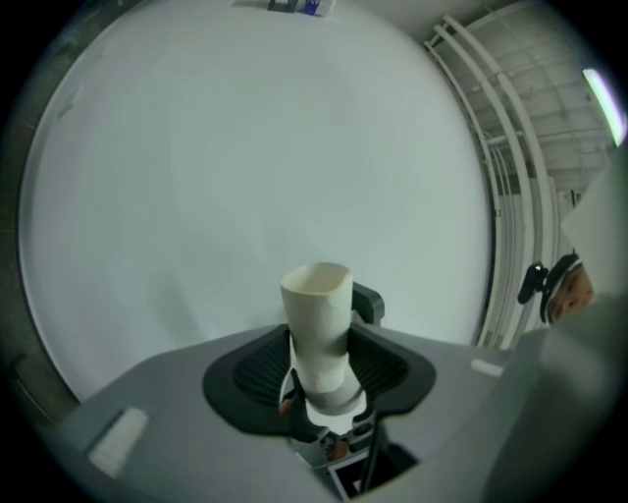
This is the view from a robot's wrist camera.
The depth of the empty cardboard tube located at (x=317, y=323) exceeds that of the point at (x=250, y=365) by 27 millimeters.
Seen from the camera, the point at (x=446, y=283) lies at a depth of 355 millimeters.
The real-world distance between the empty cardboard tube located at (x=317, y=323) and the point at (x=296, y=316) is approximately 14 millimeters.
